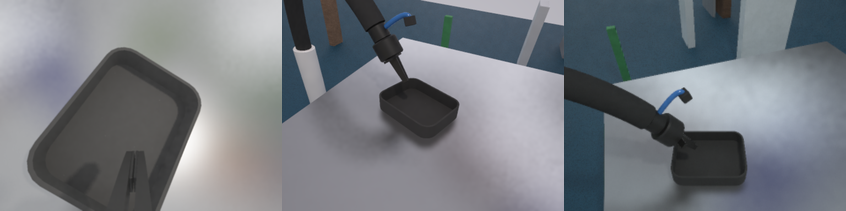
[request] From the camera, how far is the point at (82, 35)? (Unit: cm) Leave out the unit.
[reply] 29.7
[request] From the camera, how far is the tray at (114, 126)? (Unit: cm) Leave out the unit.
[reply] 25.5
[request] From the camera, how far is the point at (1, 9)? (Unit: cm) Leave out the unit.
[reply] 27.7
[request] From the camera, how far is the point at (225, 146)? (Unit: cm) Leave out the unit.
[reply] 29.3
